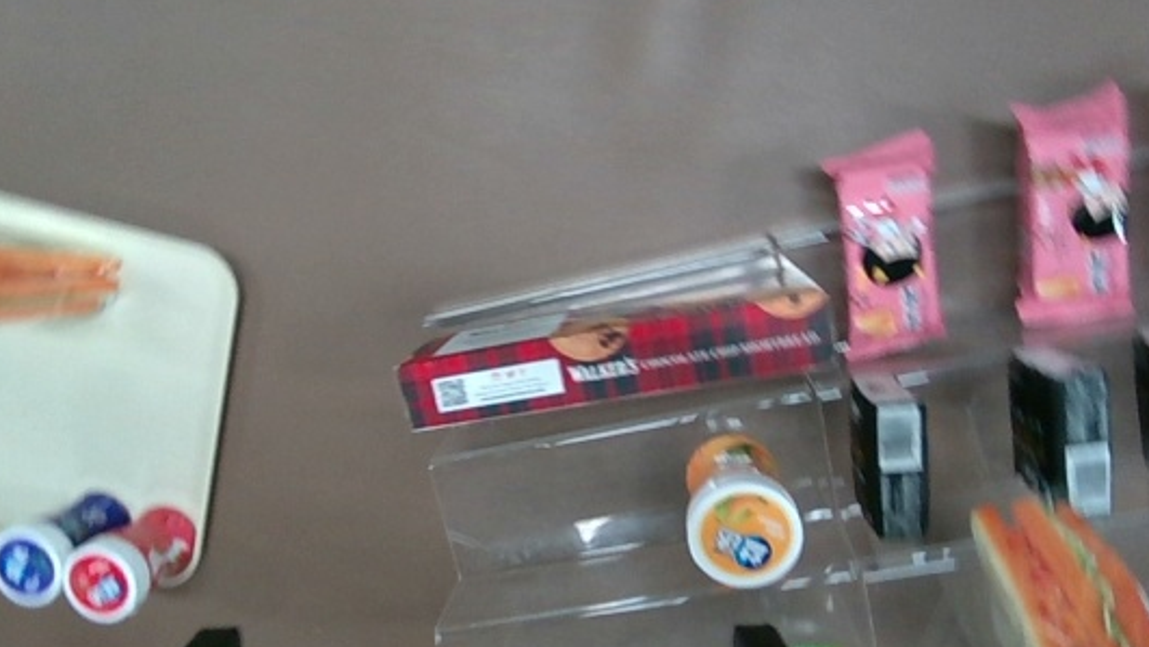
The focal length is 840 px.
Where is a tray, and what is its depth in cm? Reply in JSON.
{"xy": [20, 414], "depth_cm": 64.0}
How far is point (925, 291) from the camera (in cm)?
47.5
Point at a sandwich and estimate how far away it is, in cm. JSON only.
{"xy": [24, 278], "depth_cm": 55.7}
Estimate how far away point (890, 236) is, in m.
0.470
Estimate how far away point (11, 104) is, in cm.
59.7
